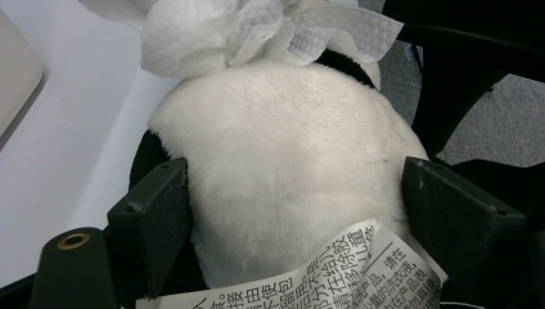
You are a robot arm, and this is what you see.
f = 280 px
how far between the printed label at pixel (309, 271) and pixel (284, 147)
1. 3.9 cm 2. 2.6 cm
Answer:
1
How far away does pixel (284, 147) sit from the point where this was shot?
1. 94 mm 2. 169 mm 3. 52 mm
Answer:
1
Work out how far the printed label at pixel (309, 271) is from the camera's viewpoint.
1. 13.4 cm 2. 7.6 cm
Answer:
2
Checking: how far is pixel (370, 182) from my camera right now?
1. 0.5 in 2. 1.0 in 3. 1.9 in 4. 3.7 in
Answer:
4
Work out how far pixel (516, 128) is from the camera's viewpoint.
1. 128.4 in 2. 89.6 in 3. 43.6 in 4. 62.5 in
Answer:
3
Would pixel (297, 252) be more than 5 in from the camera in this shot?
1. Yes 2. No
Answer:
2
